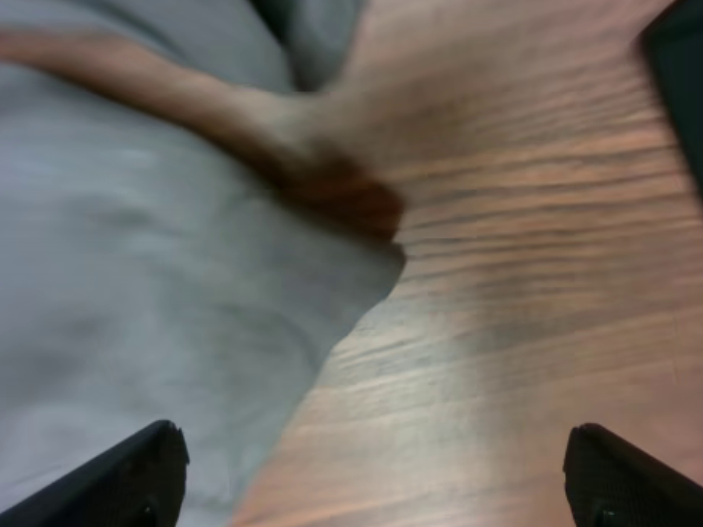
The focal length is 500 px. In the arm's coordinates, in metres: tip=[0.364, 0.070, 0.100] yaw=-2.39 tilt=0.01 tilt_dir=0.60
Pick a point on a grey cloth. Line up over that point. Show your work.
Grey cloth: pixel (123, 294)
Going straight down, the gripper lands at: (380, 243)
Offset right in the image ≈ -0.107 m
Offset up in the image ≈ -0.025 m
Image right, in the arm's axes = (cos(yaw), sin(yaw)) = (cos(-2.39), sin(-2.39)) = (-0.731, -0.683)
Image up, in the arm's axes = (-sin(yaw), cos(yaw)) = (0.683, -0.731)
Move = offset right × image right + offset up × image up = -0.107 × (-0.731, -0.683) + (-0.025) × (0.683, -0.731) = (0.061, 0.091) m
New position = tip + move = (0.364, 0.070) + (0.061, 0.091) = (0.425, 0.161) m
Length of the move = √(0.061² + 0.091²) = 0.110 m
Already lined up (within 0.02 m)? 0.110 ≥ 0.02, so no
